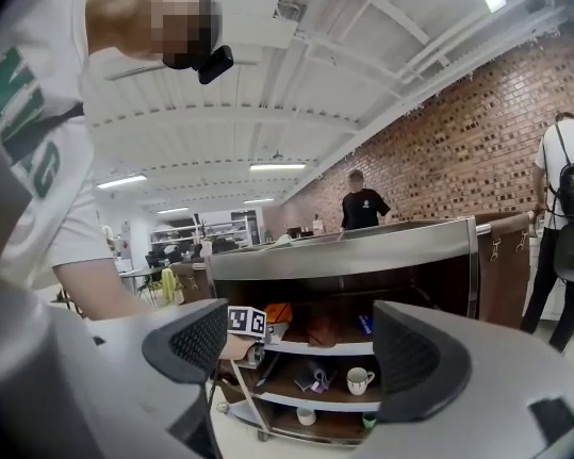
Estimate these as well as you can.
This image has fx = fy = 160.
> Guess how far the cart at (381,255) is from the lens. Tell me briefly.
Maybe 0.31 meters.
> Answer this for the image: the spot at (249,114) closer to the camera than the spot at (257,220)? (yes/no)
yes
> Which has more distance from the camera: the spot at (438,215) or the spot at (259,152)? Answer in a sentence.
The more distant is the spot at (259,152).
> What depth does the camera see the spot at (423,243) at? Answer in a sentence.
I'd estimate 0.27 meters.
